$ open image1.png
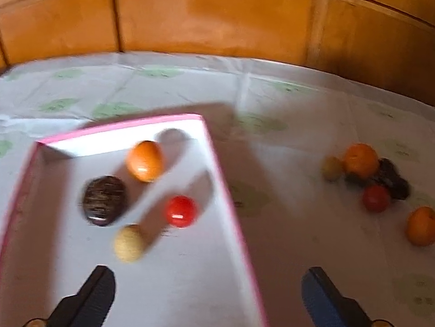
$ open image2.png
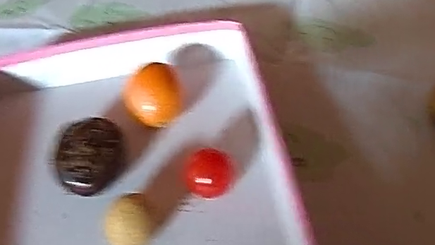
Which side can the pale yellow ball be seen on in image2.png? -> left
